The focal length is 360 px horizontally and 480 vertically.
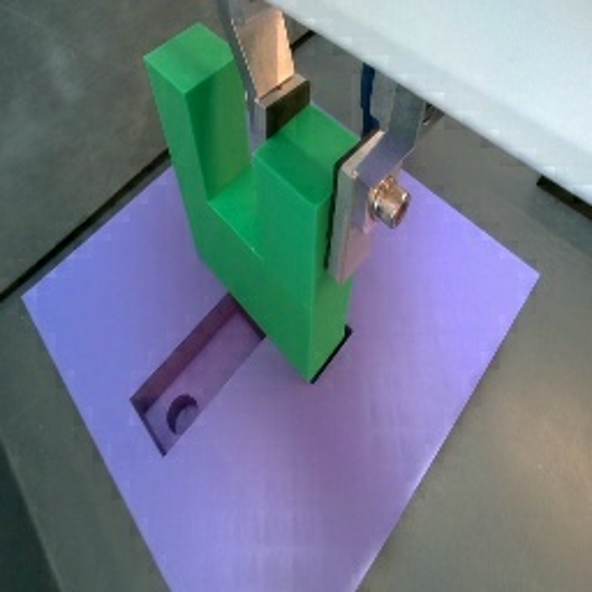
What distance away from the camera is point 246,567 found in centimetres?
16.3

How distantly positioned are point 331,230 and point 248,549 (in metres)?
0.117

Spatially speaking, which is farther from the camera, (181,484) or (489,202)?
(489,202)

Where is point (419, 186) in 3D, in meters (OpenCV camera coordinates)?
(0.089, -0.058, 0.247)

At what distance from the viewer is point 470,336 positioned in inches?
7.88

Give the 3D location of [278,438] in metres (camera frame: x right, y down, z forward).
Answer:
(-0.005, 0.054, 0.185)

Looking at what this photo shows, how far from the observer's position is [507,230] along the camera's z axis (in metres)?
0.293

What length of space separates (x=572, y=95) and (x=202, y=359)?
207 millimetres

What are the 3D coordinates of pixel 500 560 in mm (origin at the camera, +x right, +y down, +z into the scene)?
(119, 111, 202)

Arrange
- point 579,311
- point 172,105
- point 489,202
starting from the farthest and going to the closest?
point 489,202 → point 579,311 → point 172,105

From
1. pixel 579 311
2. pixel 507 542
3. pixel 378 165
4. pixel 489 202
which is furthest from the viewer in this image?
pixel 489 202

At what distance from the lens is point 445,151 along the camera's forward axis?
335 millimetres

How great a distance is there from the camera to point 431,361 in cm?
19.6

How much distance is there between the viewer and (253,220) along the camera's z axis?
6.80 inches

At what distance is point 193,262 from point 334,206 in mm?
138

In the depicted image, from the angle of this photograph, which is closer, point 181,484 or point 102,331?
point 181,484

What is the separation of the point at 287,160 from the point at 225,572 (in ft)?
0.450

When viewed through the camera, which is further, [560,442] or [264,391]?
[560,442]

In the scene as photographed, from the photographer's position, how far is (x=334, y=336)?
181 millimetres

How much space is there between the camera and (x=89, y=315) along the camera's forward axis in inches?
8.80

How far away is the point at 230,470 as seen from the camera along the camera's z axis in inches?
7.12

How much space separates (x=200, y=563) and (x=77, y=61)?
12.56 inches

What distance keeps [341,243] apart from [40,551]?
0.234 m
